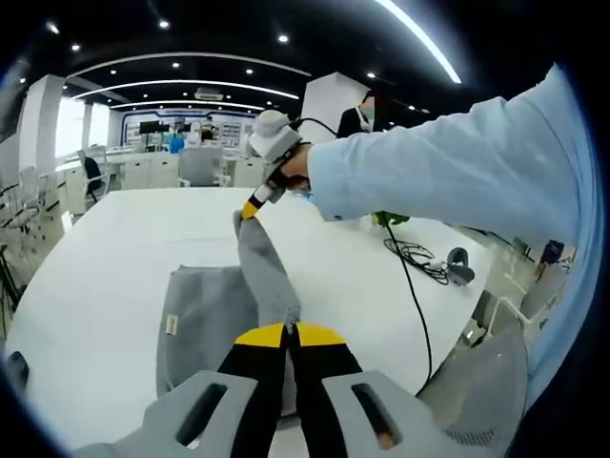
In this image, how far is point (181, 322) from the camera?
268 millimetres

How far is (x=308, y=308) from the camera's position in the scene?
0.374 meters

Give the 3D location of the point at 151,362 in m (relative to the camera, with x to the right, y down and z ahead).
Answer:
(-0.210, 0.184, 0.186)

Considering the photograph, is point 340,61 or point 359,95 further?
point 359,95

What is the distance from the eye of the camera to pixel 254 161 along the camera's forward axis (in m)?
2.692

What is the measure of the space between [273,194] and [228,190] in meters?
0.823

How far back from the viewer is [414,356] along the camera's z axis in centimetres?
27.8

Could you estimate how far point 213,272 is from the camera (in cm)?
41.3

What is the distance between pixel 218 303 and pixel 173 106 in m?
7.249

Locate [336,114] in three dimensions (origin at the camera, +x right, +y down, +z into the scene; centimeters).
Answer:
(68.8, -209.9, 309.8)

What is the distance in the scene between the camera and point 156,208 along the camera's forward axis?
0.667m

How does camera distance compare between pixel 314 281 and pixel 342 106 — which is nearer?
pixel 314 281

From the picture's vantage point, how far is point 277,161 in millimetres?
308

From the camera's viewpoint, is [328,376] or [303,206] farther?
[303,206]

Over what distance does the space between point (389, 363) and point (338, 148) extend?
349 mm

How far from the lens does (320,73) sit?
3.288 m

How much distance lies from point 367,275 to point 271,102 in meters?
6.681
